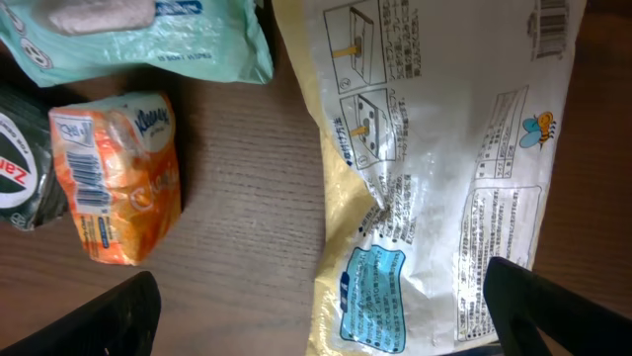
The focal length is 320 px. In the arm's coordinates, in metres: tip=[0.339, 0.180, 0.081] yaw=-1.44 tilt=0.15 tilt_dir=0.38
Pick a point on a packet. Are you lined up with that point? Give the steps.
Packet: at (113, 133)
Spot straight below the gripper: (319, 192)
Gap right in the image ≈ -0.078 m
Gap up in the image ≈ 0.042 m
Image right, in the arm's axes = (cos(yaw), sin(yaw)) = (cos(-1.44), sin(-1.44)) = (0.130, -0.991)
Image up, in the arm's axes = (-sin(yaw), cos(yaw)) = (0.991, 0.130)
Move = gap right × image right + gap up × image up = -0.078 × (0.130, -0.991) + 0.042 × (0.991, 0.130) = (0.031, 0.083) m
Target = tip + move = (0.339, 0.180) + (0.031, 0.083) = (0.370, 0.263) m
Distance to move = √(0.031² + 0.083²) = 0.089 m
Lined up (within 0.02 m)? 0.089 ≥ 0.02, so no
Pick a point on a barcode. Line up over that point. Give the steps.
Barcode: at (91, 196)
Spot straight below the gripper: (319, 192)
Gap right in the image ≈ -0.094 m
Gap up in the image ≈ 0.014 m
Image right, in the arm's axes = (cos(yaw), sin(yaw)) = (cos(-1.44), sin(-1.44)) = (0.130, -0.991)
Image up, in the arm's axes = (-sin(yaw), cos(yaw)) = (0.991, 0.130)
Move = gap right × image right + gap up × image up = -0.094 × (0.130, -0.991) + 0.014 × (0.991, 0.130) = (0.002, 0.095) m
Target = tip + move = (0.339, 0.180) + (0.002, 0.095) = (0.341, 0.275) m
Distance to move = √(0.002² + 0.095²) = 0.095 m
Lined up to begin with (within 0.02 m)? 0.095 ≥ 0.02, so no
